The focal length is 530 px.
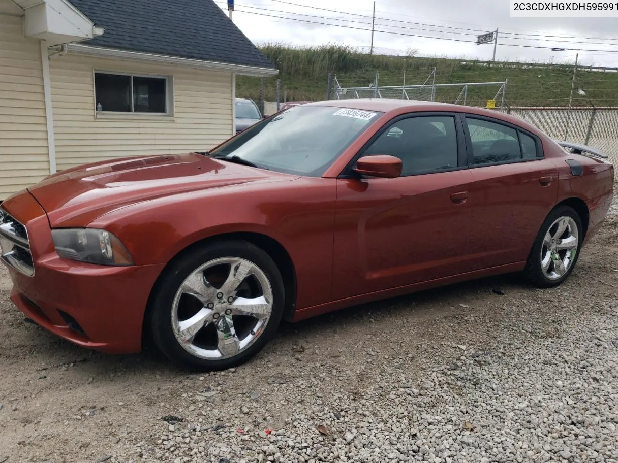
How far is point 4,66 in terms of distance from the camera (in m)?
7.61

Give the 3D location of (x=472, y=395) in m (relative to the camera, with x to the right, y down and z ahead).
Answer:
(0.90, 0.90, 2.89)

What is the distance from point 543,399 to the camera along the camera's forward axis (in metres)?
2.87

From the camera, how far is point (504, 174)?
13.5 feet

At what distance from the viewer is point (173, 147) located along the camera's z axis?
1059cm

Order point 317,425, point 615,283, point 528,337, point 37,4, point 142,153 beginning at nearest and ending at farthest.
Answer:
point 317,425
point 528,337
point 615,283
point 37,4
point 142,153

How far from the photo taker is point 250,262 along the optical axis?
298 centimetres

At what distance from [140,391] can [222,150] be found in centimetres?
203

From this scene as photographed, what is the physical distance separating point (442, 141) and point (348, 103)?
0.77 m

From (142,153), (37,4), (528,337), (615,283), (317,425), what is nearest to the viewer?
(317,425)

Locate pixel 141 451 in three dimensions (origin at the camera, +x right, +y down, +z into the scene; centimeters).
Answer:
(-74, 97, 232)

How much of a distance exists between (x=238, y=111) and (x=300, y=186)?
11055 mm

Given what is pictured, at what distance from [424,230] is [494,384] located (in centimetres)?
115

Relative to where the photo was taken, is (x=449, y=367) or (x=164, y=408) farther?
(x=449, y=367)

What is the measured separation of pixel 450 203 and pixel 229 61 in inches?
309

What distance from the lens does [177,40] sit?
1014 centimetres

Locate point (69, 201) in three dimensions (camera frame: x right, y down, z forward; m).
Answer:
(-1.31, -0.16, 2.88)

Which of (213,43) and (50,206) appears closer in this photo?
(50,206)

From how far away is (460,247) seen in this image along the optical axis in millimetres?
3976

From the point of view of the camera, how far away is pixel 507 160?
14.1 feet

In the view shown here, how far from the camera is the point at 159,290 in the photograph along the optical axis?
8.96ft

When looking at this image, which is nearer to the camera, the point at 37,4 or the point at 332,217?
the point at 332,217

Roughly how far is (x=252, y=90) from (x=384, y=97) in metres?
14.0
